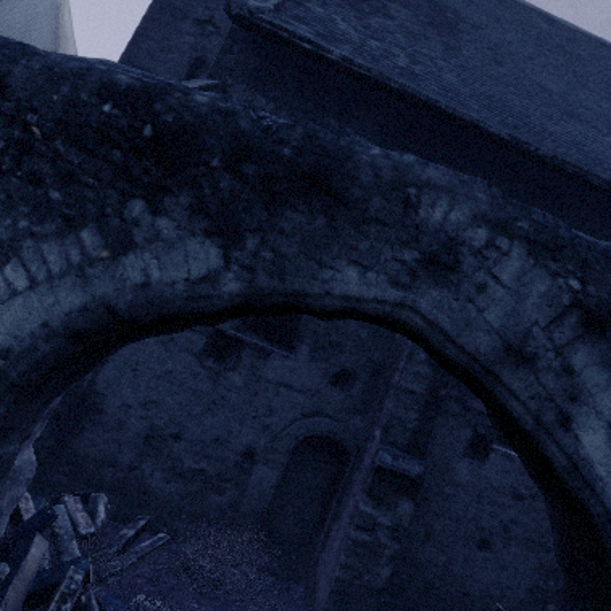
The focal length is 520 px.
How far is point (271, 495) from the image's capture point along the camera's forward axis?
788cm

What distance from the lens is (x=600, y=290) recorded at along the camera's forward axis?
3533mm

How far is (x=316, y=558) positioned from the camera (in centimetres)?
767

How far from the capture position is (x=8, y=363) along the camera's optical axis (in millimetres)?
3767

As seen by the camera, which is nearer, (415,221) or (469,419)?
(415,221)

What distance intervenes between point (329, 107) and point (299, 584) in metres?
6.98

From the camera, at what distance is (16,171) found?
3804 millimetres

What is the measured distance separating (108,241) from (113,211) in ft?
0.67

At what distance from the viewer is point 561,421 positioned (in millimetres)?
3538

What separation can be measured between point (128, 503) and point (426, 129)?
273 inches

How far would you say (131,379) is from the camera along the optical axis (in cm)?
782

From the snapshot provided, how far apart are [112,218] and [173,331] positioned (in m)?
1.04

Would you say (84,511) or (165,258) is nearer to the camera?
(165,258)

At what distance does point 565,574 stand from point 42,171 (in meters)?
4.97

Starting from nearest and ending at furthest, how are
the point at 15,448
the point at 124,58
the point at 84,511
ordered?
the point at 15,448 < the point at 84,511 < the point at 124,58

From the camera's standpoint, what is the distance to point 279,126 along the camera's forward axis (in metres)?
3.79

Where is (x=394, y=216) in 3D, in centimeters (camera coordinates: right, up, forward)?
(65, 65, 362)

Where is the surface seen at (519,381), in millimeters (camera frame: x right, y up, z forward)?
(1514, -519, 3555)

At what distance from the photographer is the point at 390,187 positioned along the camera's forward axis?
11.9 feet

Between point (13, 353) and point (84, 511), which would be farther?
point (84, 511)

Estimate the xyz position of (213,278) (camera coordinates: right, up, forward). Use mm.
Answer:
(-613, 217, 3714)

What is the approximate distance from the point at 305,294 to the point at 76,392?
5212 millimetres

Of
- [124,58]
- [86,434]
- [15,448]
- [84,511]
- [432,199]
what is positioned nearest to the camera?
[432,199]
